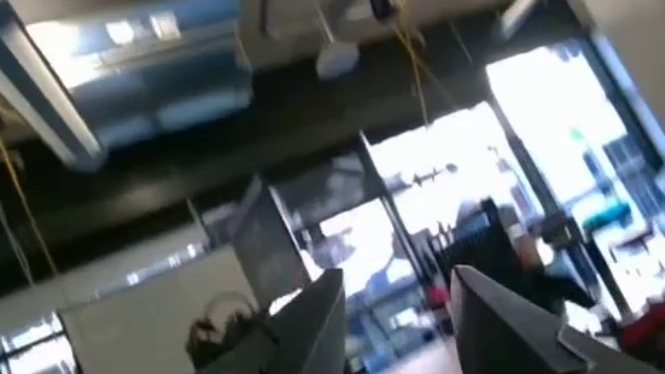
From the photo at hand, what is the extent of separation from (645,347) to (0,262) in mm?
3901

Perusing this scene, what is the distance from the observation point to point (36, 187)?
3.402m

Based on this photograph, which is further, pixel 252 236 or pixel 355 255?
pixel 355 255

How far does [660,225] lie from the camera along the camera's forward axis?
3.821m

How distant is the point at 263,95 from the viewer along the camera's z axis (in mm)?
3858

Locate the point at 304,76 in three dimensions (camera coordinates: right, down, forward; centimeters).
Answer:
(-22.6, -93.2, 395.1)

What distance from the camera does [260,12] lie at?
3202 millimetres

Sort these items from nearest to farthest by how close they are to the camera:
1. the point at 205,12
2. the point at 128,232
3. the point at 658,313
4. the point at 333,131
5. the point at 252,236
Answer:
the point at 252,236, the point at 658,313, the point at 205,12, the point at 128,232, the point at 333,131

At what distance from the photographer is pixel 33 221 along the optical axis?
333.2 cm

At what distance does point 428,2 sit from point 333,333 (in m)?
4.136

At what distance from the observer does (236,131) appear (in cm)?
375.2

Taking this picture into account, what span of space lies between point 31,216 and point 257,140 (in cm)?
169.4

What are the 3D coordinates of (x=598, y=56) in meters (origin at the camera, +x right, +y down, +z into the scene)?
(2.467, -1.210, 4.159)

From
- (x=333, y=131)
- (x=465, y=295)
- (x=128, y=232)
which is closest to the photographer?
(x=465, y=295)

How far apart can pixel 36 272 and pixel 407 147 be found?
2921 millimetres

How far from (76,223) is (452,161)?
9.742 ft

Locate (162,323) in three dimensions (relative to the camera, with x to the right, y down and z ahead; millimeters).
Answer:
(-843, 681, 2303)

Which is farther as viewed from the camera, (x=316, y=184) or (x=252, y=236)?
(x=316, y=184)

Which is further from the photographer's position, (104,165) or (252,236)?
(104,165)

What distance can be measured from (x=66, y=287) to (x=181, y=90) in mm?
1615

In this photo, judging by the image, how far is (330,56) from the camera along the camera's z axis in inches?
145.77

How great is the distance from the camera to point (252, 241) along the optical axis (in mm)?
1426

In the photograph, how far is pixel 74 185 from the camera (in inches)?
135.99
